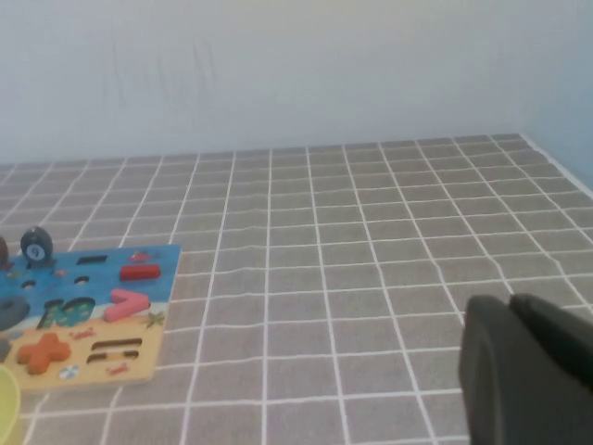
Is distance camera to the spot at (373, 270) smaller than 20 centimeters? no
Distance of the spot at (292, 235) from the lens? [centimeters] about 54 centimeters
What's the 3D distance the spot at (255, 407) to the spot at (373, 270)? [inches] about 7 inches
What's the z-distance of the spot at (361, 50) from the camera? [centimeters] about 68 centimeters
